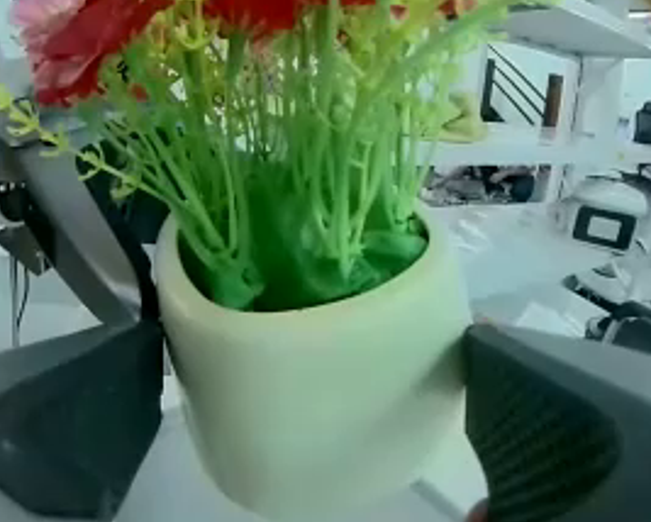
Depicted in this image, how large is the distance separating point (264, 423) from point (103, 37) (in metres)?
0.09

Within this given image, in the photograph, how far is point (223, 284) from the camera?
86mm

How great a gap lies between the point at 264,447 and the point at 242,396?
0.63 inches

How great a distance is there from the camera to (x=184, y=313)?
0.08 m

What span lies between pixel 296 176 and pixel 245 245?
0.02m

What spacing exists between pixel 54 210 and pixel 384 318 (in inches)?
4.38

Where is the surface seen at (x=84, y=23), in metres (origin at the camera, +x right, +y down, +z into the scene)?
(-0.047, -0.043, 0.052)

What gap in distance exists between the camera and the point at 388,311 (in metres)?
0.07

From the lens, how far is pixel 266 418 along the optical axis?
80mm

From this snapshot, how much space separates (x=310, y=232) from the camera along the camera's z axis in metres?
0.08

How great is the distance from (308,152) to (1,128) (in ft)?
0.43

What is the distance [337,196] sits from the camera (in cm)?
7.9

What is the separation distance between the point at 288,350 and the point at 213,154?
4.3cm

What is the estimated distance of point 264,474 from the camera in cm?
9.0

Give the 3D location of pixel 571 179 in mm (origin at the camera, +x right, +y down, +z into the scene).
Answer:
(800, -221, 1056)

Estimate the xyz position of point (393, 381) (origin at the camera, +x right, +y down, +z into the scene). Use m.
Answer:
(0.015, 0.026, 0.081)

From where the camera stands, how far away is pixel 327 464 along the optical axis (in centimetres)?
8.7

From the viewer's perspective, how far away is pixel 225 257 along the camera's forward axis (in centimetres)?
8.5
